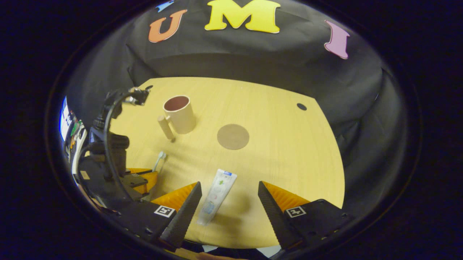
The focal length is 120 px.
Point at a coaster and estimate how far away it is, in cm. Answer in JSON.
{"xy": [233, 136], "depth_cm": 32.7}
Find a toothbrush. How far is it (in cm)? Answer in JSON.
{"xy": [161, 156], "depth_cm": 24.9}
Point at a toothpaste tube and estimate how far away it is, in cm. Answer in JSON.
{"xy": [216, 196], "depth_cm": 20.5}
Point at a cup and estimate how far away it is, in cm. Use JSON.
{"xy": [179, 113], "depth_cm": 25.7}
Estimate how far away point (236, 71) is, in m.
0.528
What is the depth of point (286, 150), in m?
0.306
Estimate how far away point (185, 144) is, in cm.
30.0
